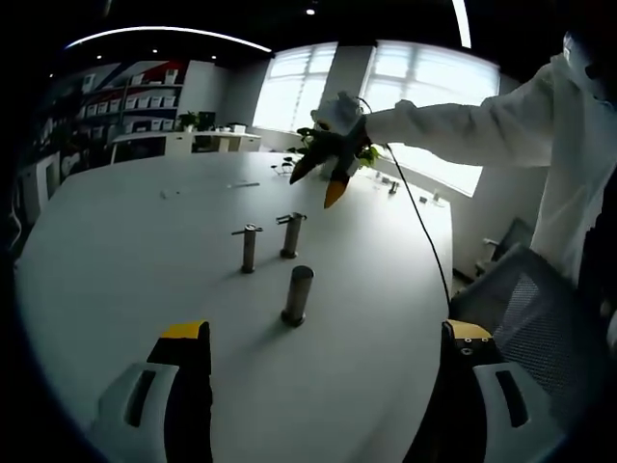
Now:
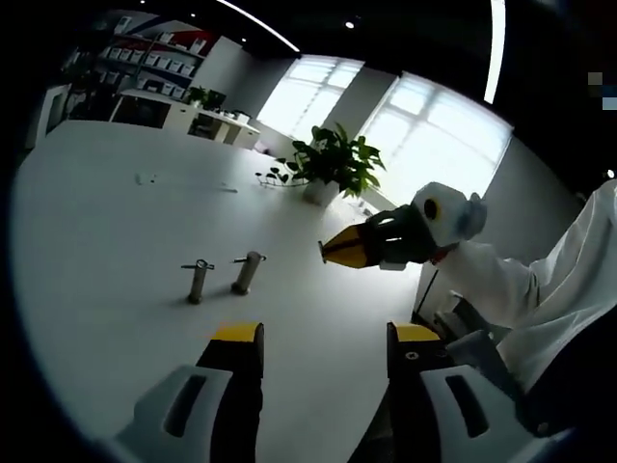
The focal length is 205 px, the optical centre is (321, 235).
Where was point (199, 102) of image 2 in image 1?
[192, 126]
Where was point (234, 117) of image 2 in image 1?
[230, 129]
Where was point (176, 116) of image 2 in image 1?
[175, 144]
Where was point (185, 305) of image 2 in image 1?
[240, 275]
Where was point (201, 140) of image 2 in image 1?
[207, 154]
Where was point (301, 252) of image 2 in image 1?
[334, 218]
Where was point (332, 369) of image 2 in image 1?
[392, 308]
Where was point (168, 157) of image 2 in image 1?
[184, 173]
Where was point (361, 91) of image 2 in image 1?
[343, 70]
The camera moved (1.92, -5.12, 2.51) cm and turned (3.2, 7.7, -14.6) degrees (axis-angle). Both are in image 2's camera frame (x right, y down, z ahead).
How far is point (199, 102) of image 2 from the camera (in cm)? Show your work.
Match in image 1: (192, 126)
Lens distortion: too large to triangulate
Depth ≈ 227.7 cm
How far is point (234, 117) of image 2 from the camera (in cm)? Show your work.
Match in image 1: (230, 129)
Lens distortion: too large to triangulate
Depth ≈ 309.7 cm
